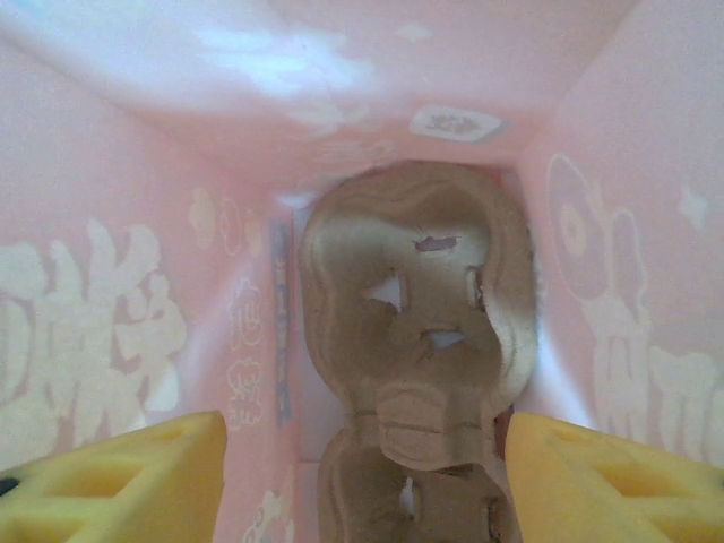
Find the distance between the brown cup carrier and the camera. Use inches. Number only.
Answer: 7.6
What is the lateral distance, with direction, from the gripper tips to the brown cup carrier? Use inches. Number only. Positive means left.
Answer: -1.1
